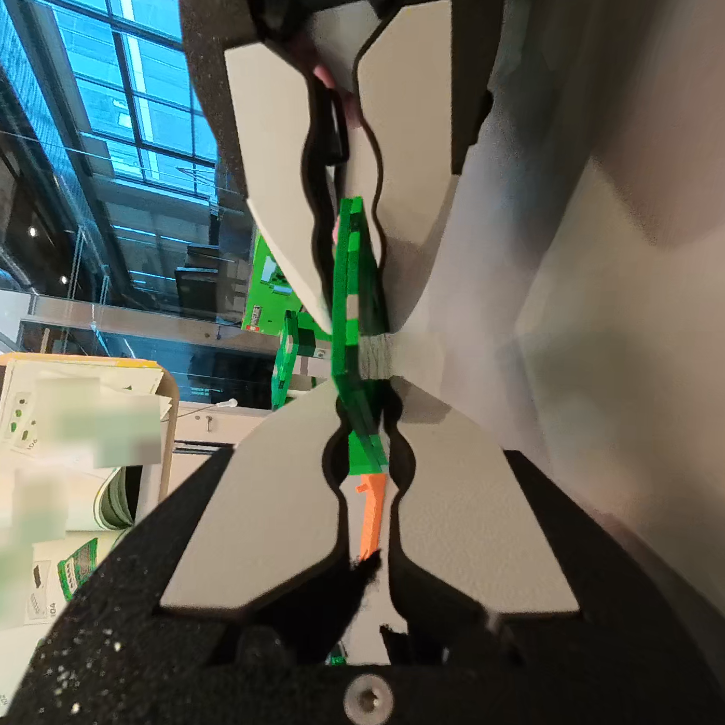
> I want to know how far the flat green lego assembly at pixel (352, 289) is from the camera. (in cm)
10.9
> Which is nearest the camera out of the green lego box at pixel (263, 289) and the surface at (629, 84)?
surface at (629, 84)
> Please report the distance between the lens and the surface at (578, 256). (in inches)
5.3
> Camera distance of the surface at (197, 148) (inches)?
206.1
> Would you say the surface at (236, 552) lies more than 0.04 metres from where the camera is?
Yes.
